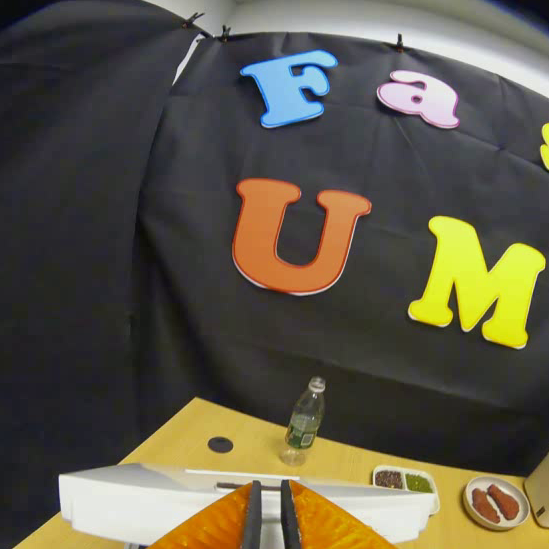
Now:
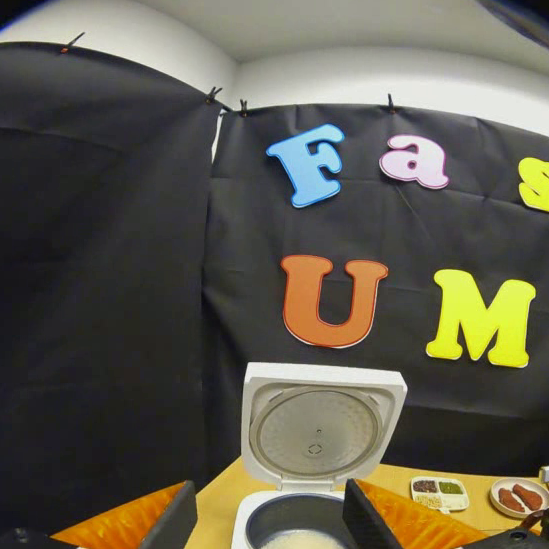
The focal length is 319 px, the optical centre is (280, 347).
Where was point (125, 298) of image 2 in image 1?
[41, 227]
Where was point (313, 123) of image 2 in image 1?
[303, 49]
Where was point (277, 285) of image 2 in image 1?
[229, 212]
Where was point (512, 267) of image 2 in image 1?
[523, 230]
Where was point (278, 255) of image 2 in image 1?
[235, 178]
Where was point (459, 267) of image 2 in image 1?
[460, 217]
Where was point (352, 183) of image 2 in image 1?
[339, 108]
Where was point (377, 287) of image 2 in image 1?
[355, 225]
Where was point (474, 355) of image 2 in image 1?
[466, 325]
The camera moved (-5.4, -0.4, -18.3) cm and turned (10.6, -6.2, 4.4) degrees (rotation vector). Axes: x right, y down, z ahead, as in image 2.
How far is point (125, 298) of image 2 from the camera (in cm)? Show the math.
Same point in image 1: (41, 227)
Lens distortion: too large to triangulate
Depth: about 76.9 cm
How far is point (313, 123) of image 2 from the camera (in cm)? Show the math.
Same point in image 1: (303, 49)
Lens distortion: too large to triangulate
Depth: about 85.6 cm
